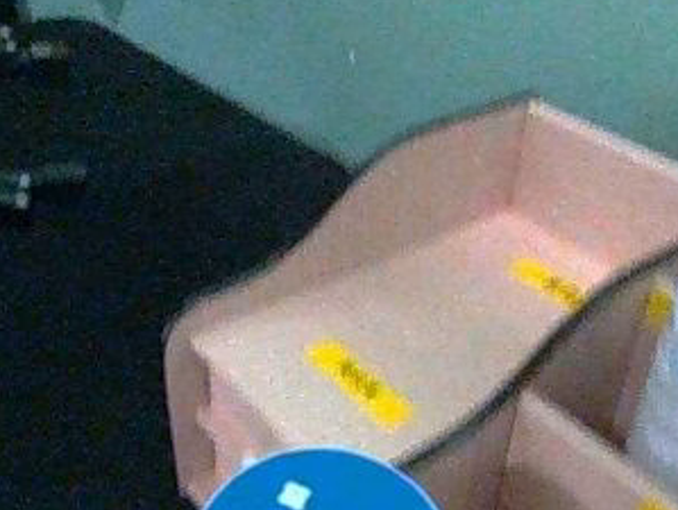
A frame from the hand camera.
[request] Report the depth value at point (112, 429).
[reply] Roughly 41.0cm.
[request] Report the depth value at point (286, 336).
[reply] Roughly 33.9cm.
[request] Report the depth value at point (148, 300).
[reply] Roughly 49.8cm.
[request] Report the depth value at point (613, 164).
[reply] Roughly 36.9cm.
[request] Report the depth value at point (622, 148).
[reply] Roughly 36.5cm.
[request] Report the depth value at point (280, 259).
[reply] Roughly 34.9cm.
